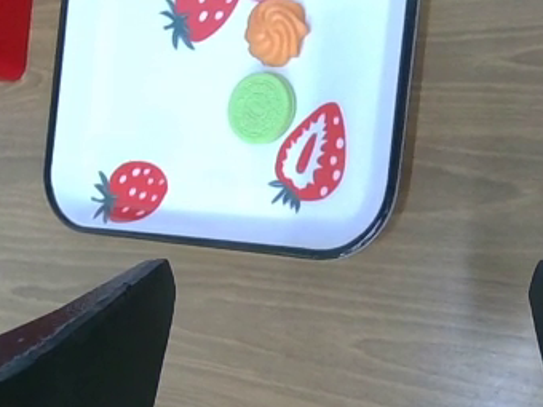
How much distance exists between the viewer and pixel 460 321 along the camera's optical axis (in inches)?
12.67

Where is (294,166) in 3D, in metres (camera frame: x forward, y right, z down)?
(0.376, 0.015, -0.021)

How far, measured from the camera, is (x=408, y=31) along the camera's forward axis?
0.348 metres

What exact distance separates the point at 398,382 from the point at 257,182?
146mm

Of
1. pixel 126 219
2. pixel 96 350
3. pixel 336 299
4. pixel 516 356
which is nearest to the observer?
pixel 96 350

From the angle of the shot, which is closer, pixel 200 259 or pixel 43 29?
pixel 200 259

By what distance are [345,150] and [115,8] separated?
0.681 feet

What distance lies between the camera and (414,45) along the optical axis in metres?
0.346

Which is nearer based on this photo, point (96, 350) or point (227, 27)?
point (96, 350)

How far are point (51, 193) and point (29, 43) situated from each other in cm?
12.2

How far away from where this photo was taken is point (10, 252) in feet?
1.647

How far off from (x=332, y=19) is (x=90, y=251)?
23.5 centimetres

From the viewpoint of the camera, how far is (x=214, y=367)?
1.322 feet

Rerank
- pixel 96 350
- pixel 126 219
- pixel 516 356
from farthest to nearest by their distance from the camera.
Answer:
pixel 126 219 > pixel 516 356 > pixel 96 350

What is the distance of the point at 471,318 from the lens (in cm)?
31.9

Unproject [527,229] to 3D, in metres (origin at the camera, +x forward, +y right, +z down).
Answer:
(0.309, 0.132, 0.013)

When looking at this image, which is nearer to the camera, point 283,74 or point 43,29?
point 283,74

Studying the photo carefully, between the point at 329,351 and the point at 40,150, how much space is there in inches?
10.84

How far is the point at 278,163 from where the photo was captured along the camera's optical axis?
15.02 inches

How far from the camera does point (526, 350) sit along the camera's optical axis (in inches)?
11.90

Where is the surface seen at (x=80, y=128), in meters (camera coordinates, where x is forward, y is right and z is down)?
(0.463, -0.132, -0.051)

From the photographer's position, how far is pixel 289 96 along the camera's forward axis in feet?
1.252
